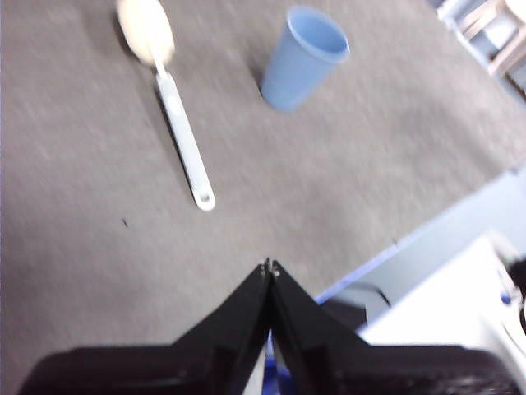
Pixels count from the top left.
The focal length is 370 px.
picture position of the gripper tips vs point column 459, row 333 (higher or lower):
higher
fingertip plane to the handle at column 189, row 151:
10.2 inches
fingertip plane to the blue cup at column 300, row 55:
13.4 inches
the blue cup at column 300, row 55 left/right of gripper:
right
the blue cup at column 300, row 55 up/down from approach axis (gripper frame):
2.9 inches up
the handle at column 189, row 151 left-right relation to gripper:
left
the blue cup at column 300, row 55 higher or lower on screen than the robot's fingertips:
higher
